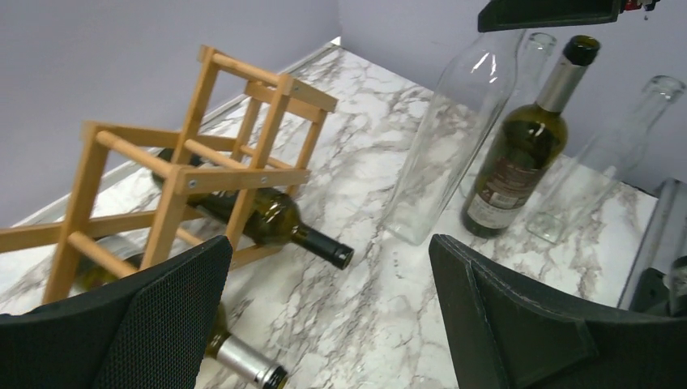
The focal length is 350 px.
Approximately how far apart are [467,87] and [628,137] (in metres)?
0.240

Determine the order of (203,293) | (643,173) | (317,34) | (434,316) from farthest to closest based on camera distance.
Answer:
1. (317,34)
2. (643,173)
3. (434,316)
4. (203,293)

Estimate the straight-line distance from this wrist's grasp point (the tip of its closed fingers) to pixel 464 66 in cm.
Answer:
19.8

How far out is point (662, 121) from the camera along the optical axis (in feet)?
1.831

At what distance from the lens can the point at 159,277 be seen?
9.5 cm

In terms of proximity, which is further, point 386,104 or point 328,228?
point 386,104

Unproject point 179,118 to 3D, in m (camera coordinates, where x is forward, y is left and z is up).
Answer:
(0.653, 0.313, 0.149)

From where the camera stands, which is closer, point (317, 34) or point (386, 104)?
point (386, 104)

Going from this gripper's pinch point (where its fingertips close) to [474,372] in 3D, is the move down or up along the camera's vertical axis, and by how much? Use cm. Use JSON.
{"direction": "down", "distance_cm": 3.3}

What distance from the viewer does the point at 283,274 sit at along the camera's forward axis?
48.6cm

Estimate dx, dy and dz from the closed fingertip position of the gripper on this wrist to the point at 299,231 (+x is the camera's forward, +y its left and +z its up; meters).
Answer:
(0.276, 0.050, -0.021)

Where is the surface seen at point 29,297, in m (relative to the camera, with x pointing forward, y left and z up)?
(0.459, 0.419, -0.131)

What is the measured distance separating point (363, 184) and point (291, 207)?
0.596ft

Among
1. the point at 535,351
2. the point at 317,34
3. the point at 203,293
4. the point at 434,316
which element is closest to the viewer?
the point at 535,351

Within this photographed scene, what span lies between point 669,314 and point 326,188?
46.4 cm

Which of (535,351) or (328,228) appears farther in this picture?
(328,228)

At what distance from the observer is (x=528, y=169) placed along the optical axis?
403 millimetres

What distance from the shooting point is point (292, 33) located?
2.497 feet

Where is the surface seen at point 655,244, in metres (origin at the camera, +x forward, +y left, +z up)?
(0.525, -0.468, -0.069)

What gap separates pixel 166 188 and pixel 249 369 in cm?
18.4

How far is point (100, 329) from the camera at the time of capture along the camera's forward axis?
0.228ft

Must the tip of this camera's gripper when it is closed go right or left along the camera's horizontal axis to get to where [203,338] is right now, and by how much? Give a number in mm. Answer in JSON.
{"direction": "left", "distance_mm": 43}

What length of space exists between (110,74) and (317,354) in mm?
503

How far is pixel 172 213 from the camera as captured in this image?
11.51 inches

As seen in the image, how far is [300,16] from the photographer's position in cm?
75.3

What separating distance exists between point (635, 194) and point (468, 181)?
282 mm

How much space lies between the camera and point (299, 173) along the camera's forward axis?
1.505 ft
